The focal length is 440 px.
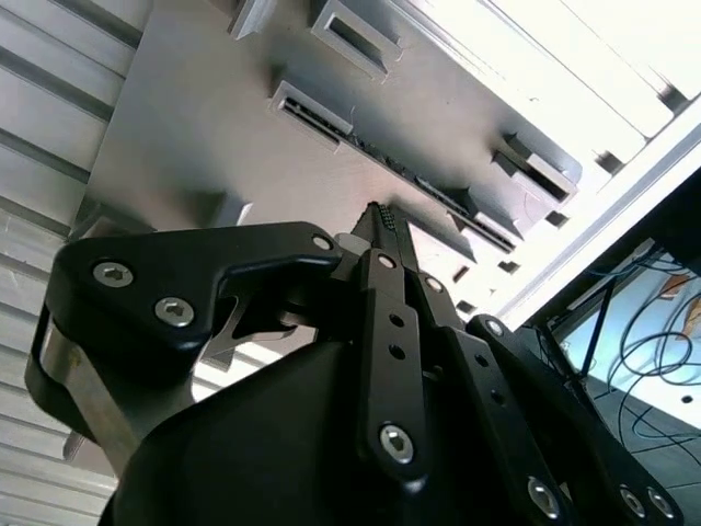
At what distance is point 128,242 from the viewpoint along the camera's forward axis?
8.6 cm

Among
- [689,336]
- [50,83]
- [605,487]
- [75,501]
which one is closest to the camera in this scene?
[605,487]

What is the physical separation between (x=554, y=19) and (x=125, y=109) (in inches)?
7.92

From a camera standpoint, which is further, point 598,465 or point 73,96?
point 73,96

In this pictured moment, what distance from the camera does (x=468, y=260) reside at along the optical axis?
9.57 inches

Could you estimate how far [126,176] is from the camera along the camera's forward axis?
0.729 ft

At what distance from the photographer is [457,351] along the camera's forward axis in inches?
3.75

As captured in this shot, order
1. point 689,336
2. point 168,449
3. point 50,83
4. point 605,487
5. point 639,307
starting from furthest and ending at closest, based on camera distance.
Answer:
point 689,336 → point 639,307 → point 50,83 → point 605,487 → point 168,449

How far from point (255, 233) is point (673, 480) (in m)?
2.63

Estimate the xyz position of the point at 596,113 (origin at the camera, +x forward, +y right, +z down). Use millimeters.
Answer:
(216, 124, -73)

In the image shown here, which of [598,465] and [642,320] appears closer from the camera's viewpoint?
[598,465]

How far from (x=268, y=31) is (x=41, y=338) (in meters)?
0.16

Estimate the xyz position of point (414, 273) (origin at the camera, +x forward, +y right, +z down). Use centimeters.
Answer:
(13.2, 2.0, 0.4)

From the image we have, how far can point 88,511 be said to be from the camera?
420 mm

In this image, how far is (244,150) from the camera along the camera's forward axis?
0.22 meters

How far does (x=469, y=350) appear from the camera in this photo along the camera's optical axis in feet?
0.32

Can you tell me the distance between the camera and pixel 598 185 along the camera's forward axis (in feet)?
0.78

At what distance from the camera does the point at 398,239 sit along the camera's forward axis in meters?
0.15

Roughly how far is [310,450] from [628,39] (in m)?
0.23

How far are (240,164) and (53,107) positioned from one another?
3.63 inches

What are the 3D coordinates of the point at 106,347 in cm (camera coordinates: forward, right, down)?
(7.4, -4.2, 1.5)
